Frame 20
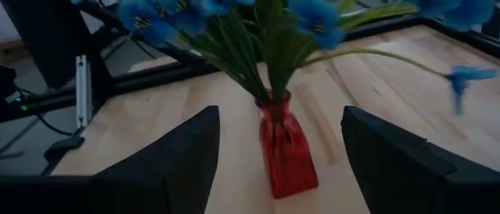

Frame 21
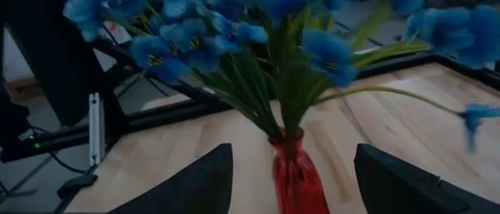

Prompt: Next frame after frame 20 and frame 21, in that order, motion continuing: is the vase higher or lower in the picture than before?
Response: lower

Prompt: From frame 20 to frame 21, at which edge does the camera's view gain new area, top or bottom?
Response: top

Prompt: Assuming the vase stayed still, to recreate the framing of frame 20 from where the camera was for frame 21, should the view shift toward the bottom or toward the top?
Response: toward the bottom

